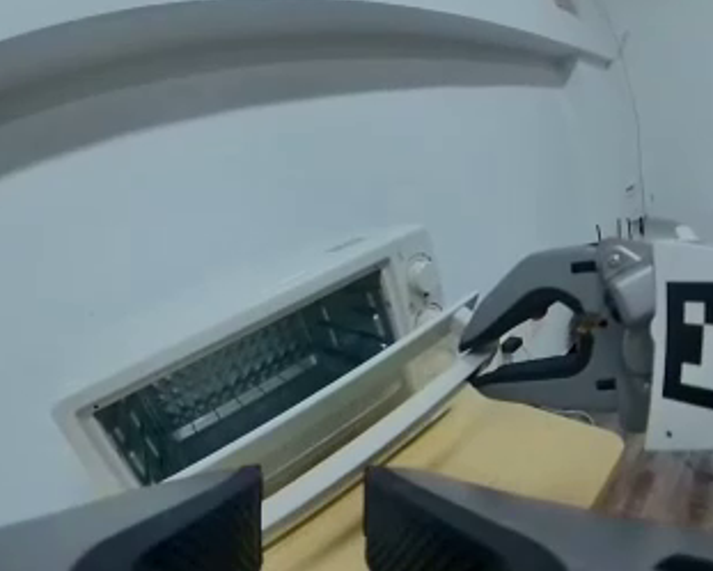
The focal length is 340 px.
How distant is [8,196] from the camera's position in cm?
43.2

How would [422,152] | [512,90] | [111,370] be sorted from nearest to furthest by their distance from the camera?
1. [111,370]
2. [422,152]
3. [512,90]

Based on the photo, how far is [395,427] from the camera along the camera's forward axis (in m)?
0.209

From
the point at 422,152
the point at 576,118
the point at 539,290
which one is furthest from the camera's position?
the point at 576,118

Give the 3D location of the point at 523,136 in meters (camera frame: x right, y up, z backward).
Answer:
(0.684, 0.601, -1.298)

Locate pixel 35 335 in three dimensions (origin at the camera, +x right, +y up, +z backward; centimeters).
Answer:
(-57.6, -8.9, -46.8)

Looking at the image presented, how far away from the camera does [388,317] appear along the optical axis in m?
0.416

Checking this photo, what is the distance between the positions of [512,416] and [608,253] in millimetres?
352

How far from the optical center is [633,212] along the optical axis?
194.0cm

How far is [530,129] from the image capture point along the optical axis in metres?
1.336

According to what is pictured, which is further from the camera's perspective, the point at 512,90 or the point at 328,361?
the point at 512,90

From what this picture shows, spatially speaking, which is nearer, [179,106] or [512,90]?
[179,106]

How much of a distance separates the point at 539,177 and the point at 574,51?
0.804 metres

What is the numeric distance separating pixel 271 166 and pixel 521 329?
109.5 centimetres

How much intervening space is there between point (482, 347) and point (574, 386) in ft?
0.230

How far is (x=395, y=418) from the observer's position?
21.4cm

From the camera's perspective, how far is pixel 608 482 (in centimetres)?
30.5

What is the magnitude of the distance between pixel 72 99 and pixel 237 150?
35.1 centimetres

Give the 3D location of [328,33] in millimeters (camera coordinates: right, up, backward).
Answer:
(-56, 644, -772)

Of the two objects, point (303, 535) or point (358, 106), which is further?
point (358, 106)

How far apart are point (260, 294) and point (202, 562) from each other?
26.4 centimetres

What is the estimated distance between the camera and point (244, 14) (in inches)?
22.44

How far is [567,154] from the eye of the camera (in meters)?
1.544
